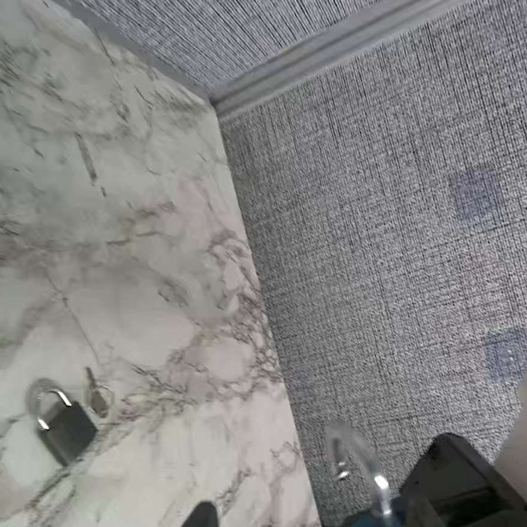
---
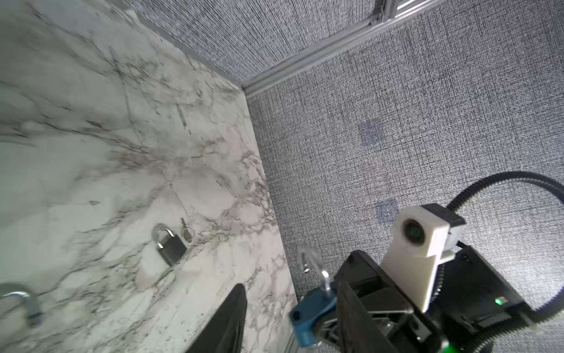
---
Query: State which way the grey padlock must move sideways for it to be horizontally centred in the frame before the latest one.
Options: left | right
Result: right
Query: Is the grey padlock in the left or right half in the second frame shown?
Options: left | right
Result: left
